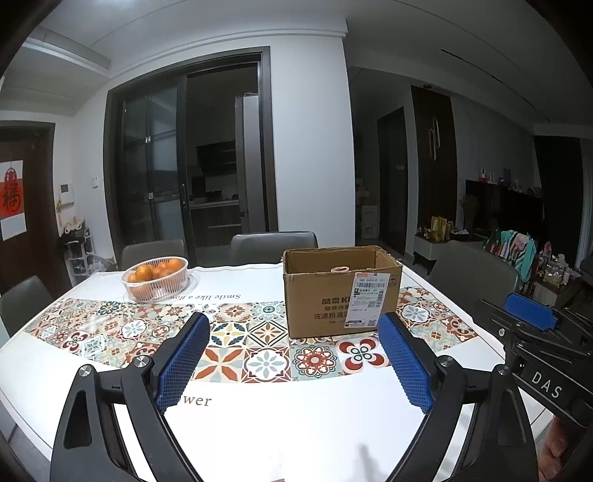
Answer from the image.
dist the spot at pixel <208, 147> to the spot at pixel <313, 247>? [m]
The straight-line distance between the spot at pixel <208, 147> and the spot at pixel <313, 247> is 3.081 meters.
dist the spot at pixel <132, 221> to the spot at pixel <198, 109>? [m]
The straight-line distance between the spot at pixel <132, 221> and the spot at pixel <198, 109> is 2.038 meters.
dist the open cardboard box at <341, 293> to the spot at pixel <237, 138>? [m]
The straight-line distance between the open cardboard box at <341, 293> and the spot at pixel <237, 138> is 1.760 meters.
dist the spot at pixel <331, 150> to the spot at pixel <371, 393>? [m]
The straight-line distance between the spot at pixel <331, 150> and the spot at pixel <371, 393> is 1.573 meters.
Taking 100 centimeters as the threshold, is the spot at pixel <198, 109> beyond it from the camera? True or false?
true
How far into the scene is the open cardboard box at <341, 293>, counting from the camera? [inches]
Measured from the camera, the open cardboard box at <341, 293> is 16.6 inches away.
